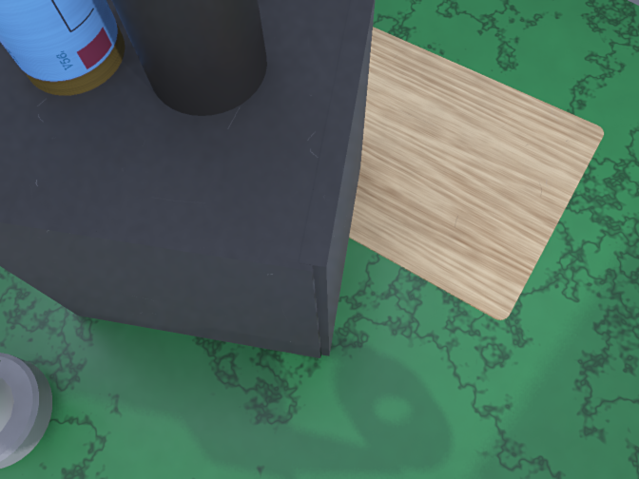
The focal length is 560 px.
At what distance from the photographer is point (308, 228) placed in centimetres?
32.6

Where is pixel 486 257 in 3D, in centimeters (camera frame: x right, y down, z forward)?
(17.0, 1.8, 58.4)

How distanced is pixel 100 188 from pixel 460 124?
43.6cm

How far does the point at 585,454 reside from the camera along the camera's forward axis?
0.512m

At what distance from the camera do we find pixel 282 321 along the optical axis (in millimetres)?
437

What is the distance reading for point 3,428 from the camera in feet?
1.626

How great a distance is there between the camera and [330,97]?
1.186ft

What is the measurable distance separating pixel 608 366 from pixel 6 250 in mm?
526

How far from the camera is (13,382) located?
511mm

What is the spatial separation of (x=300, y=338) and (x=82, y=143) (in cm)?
23.7

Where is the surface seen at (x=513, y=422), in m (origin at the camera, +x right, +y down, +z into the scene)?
(0.177, 0.167, 0.524)

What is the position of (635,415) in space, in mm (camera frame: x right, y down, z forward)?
(285, 159, 524)

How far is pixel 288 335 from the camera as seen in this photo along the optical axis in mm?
480

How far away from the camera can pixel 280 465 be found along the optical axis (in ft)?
1.681

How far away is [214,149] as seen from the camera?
1.144ft
